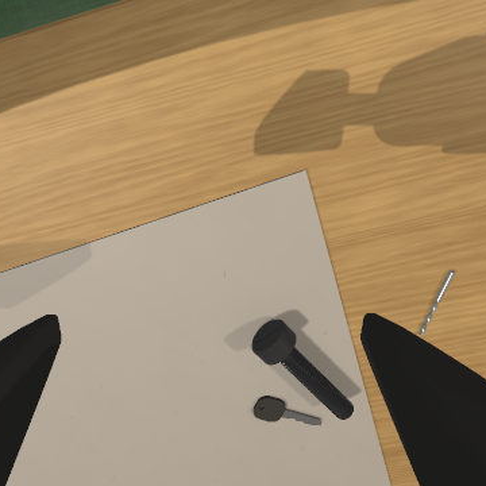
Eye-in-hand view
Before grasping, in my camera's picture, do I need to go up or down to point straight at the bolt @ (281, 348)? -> Down from the camera's view.
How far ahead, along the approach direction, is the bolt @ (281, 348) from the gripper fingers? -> Estimated 11.2 cm.
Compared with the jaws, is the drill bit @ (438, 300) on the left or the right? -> Pretty sure it's right.
